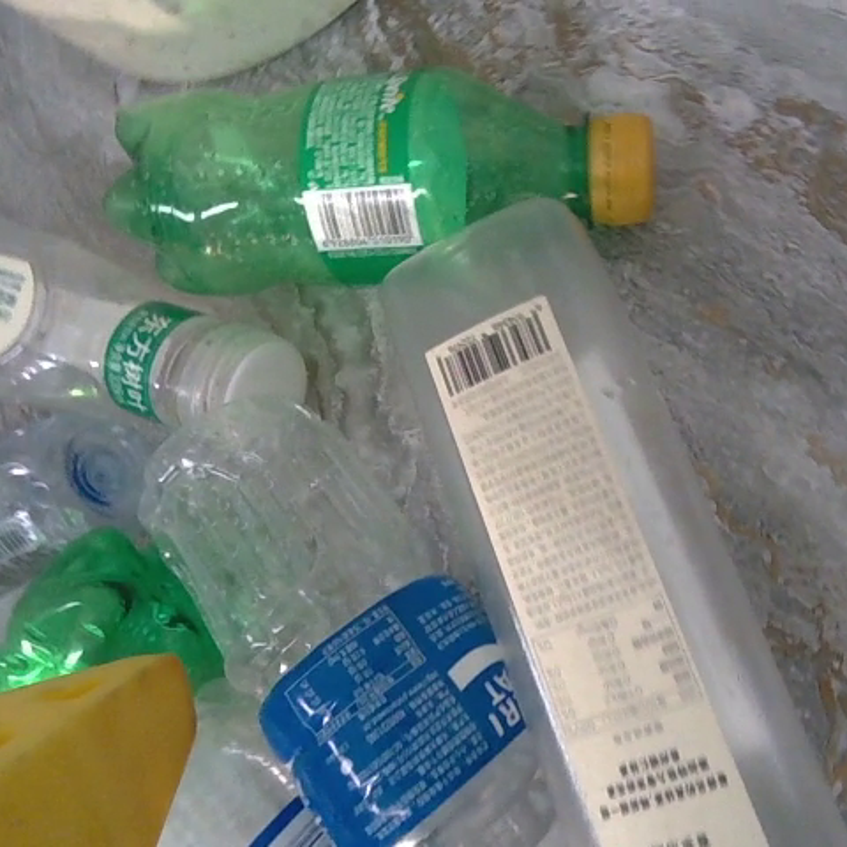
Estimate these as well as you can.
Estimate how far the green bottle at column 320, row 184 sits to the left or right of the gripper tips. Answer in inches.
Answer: For the green bottle at column 320, row 184: 2.2 inches left.
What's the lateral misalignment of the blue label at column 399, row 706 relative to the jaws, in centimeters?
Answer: Best guess: 2.9 centimeters left.
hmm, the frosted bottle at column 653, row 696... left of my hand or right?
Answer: Right, that's it.
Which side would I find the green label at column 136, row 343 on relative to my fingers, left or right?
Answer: Easy: left.
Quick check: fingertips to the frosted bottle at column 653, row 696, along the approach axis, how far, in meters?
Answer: Roughly 0.035 meters.
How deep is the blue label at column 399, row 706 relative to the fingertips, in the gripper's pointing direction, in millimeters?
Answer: I'd say 45 millimeters.
